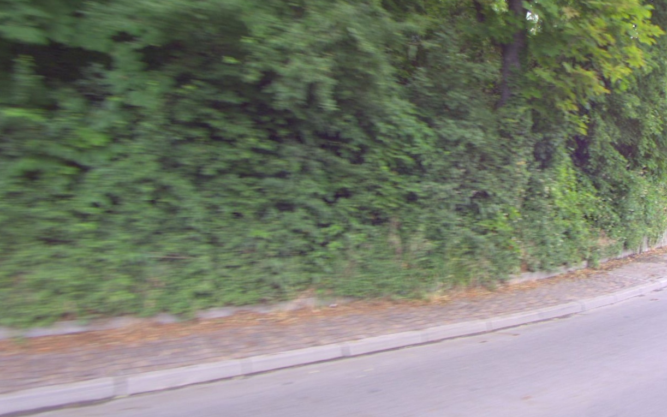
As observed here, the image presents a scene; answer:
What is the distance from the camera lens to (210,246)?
20.3 feet

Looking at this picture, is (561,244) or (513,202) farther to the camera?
(561,244)

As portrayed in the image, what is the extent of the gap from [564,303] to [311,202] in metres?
3.76

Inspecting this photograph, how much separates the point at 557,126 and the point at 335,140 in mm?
4060

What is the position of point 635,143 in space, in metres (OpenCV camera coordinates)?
(7.09, -1.48, 12.04)

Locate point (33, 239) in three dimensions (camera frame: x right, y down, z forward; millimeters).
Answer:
(-2804, 277, 5339)

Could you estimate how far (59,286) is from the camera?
5228mm

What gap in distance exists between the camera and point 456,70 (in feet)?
24.9

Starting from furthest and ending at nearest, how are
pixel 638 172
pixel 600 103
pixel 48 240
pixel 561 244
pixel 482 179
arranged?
pixel 638 172 > pixel 600 103 > pixel 561 244 > pixel 482 179 > pixel 48 240

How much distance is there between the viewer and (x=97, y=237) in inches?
219

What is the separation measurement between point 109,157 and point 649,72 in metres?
10.6

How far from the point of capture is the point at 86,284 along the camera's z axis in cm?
533

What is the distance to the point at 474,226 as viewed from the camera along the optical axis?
7955 mm

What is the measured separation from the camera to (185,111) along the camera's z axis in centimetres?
577

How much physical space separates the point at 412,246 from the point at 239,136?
2.70m

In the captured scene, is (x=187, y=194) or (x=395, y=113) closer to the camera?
(x=187, y=194)

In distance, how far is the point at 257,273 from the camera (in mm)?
6133

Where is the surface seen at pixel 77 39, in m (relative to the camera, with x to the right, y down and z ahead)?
(-2.49, -1.59, 5.48)

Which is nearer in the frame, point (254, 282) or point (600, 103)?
point (254, 282)

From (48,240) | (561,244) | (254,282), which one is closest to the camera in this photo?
(48,240)

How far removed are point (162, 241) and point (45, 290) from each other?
1.10 m

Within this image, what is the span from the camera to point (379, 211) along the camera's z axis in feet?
23.9

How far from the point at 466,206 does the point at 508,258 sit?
1036mm
